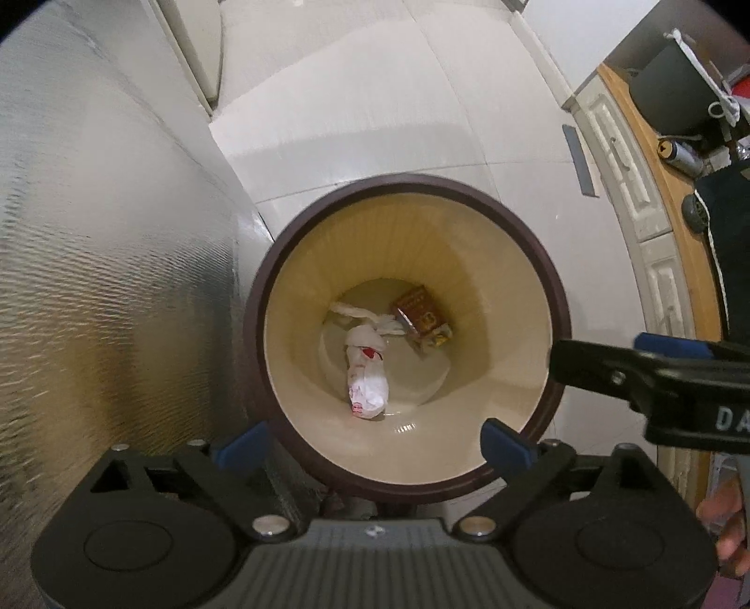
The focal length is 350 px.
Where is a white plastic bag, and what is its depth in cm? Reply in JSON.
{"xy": [365, 345], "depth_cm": 44.8}
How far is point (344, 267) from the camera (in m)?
0.360
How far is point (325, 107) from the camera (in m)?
0.765
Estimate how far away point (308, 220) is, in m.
0.242
